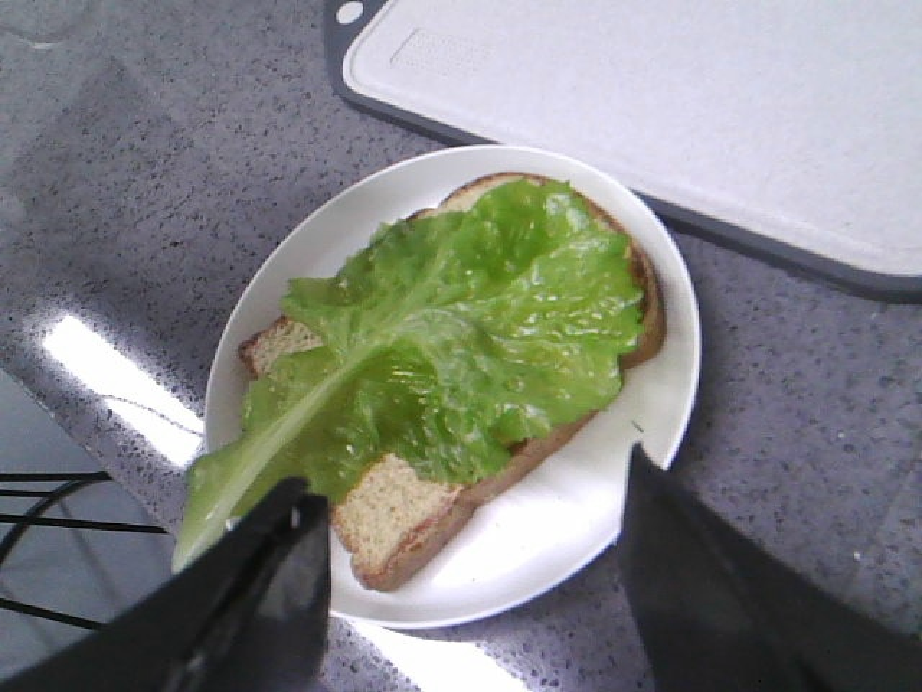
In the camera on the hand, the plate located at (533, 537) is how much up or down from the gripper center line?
0.070 metres down
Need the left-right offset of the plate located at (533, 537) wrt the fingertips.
0.021 metres to the right
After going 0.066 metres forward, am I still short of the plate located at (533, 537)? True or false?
true
